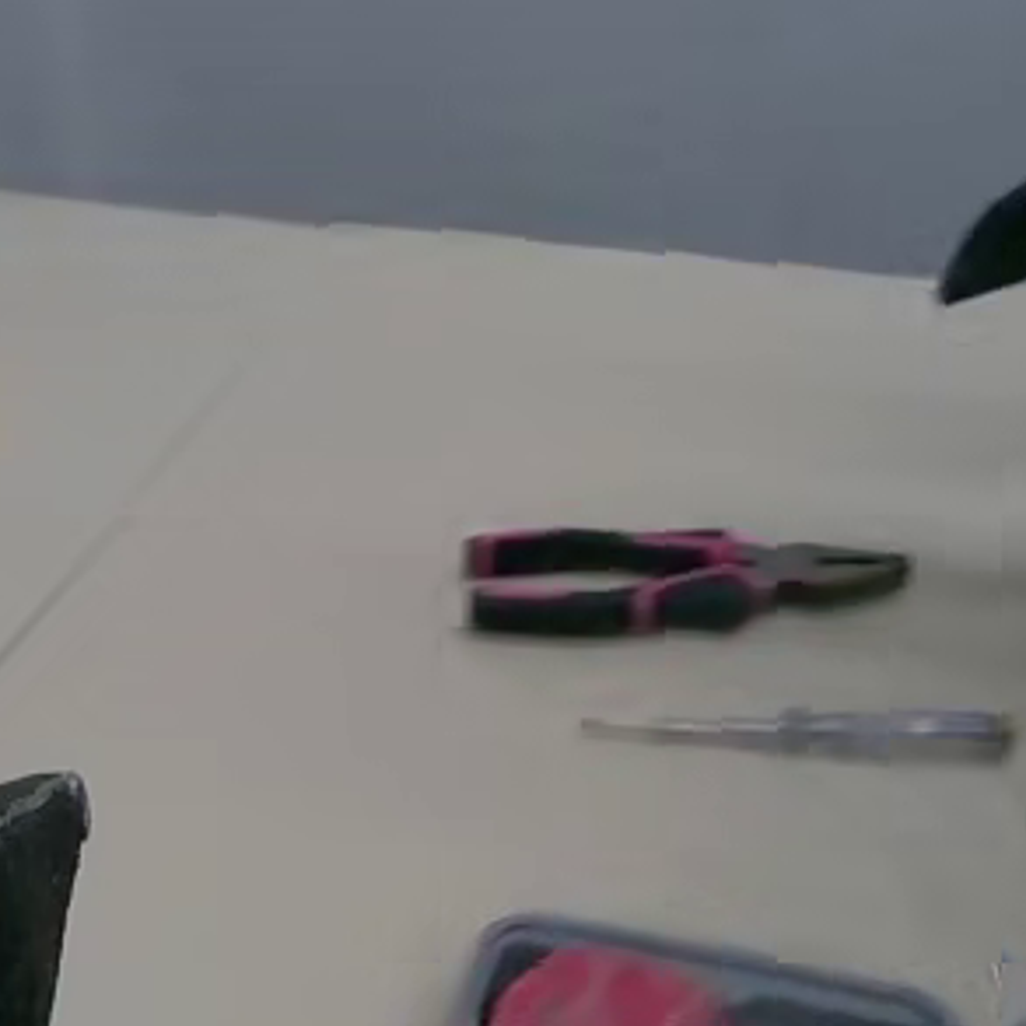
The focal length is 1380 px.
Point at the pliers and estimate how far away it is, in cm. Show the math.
Pixel: (709, 579)
Edges: (477, 583), (901, 583)
Span in the image = 901 - 477 = 424 px
True span ≈ 15.0 cm
Distance from the camera = focal length × true span / span in the image = 1380 × 15.0 / 424 = 48.8 cm
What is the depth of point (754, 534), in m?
0.518
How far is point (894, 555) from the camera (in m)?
0.484
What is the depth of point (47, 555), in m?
0.516
